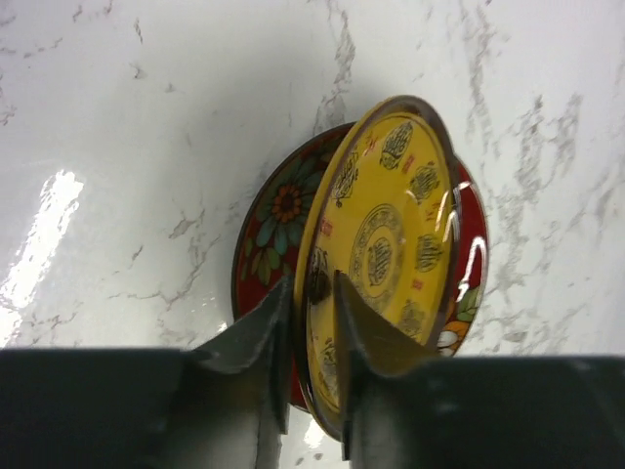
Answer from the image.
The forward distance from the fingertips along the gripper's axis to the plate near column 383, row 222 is 1.6in.
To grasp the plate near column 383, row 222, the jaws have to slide right.
